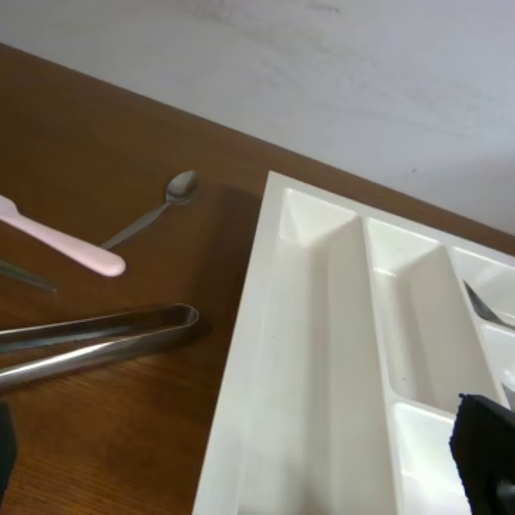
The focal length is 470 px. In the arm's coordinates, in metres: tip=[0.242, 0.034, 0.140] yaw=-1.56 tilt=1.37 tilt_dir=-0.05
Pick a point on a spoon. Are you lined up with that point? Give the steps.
Spoon: at (183, 185)
Spot straight below the gripper: below the picture
Offset right in the picture ≈ -0.011 m
Offset up in the picture ≈ 0.355 m
Picture right, in the arm's axes = (cos(yaw), sin(yaw)) = (cos(-1.56), sin(-1.56)) = (0.011, -1.000)
Picture up, in the arm's axes = (-sin(yaw), cos(yaw)) = (1.000, 0.011)
Move = offset right × picture right + offset up × picture up = -0.011 × (0.011, -1.000) + 0.355 × (1.000, 0.011) = (0.355, 0.015) m
New position = tip + move = (0.242, 0.034) + (0.355, 0.015) = (0.597, 0.049) m
Length of the move = √(0.355² + 0.015²) = 0.355 m
Lined up (within 0.02 m)? 0.355 ≥ 0.02, so no
